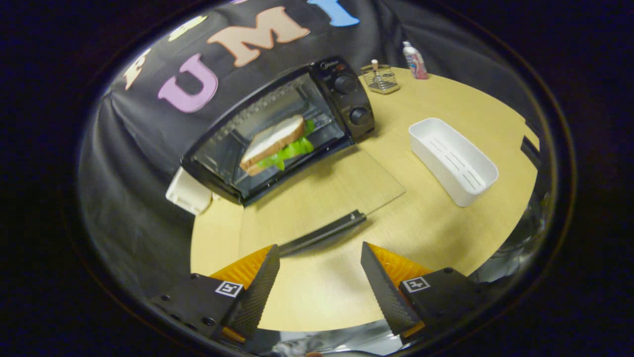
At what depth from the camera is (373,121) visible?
0.278 m

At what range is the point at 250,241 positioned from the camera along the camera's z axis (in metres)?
0.280

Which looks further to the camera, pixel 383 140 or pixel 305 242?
pixel 383 140

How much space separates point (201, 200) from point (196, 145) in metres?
0.358

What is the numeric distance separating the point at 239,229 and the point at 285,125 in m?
0.267

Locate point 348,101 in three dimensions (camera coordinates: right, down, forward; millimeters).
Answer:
(47, -160, 235)

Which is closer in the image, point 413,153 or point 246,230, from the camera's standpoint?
point 413,153

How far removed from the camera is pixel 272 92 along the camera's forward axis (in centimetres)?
20.2

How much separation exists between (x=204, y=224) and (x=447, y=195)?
0.616 metres

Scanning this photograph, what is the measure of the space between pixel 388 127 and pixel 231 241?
450mm

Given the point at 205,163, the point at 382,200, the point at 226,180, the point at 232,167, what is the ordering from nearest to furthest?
1. the point at 382,200
2. the point at 205,163
3. the point at 226,180
4. the point at 232,167

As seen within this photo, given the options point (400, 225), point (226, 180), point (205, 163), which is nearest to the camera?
point (400, 225)

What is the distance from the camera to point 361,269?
0.572 feet

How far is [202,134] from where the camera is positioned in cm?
20.8

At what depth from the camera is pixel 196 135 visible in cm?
61.6

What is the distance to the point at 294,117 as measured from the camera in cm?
26.9

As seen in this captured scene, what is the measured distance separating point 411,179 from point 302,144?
17.5 centimetres

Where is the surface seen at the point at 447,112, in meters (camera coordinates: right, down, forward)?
(0.301, -0.197, 0.258)

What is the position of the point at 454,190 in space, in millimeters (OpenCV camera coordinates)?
(169, 7, 155)

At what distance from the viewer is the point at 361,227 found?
212 millimetres

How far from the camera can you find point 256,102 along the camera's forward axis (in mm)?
208

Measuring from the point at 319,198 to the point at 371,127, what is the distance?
188mm

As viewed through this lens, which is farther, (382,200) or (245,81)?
(245,81)
